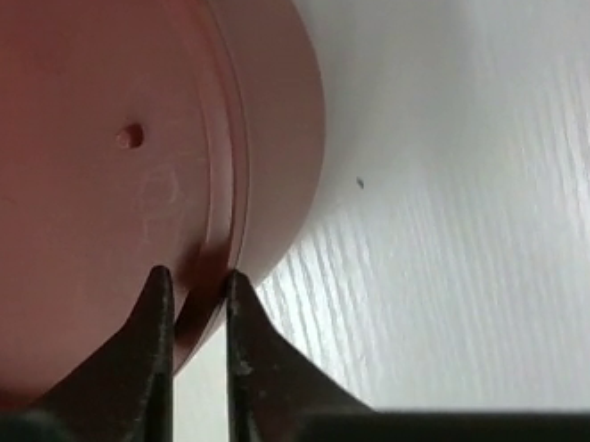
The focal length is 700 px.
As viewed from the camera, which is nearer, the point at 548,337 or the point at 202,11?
the point at 202,11

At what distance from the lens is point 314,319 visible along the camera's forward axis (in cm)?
24.6

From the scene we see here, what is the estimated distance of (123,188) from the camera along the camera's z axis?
153 mm

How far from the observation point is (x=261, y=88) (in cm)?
15.8

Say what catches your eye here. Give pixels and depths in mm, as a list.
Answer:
- lid (0, 102): 156 mm

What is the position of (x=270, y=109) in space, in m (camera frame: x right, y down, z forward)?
(-0.006, -0.027, 0.166)

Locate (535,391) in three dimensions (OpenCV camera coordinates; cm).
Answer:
(7.5, 5.3, 23.1)

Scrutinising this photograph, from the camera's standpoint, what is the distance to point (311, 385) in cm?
9.1

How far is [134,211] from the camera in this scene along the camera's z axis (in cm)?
15.3

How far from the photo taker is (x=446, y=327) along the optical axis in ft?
0.77

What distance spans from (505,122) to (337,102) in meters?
0.05

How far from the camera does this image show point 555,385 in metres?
0.23

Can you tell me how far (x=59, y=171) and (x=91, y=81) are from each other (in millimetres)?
23

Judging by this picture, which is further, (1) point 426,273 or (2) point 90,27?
(1) point 426,273

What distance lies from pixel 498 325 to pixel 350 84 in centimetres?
8.9

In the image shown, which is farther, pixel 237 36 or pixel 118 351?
pixel 237 36

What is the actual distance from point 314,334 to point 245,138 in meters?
0.12

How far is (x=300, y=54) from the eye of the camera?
0.21 m
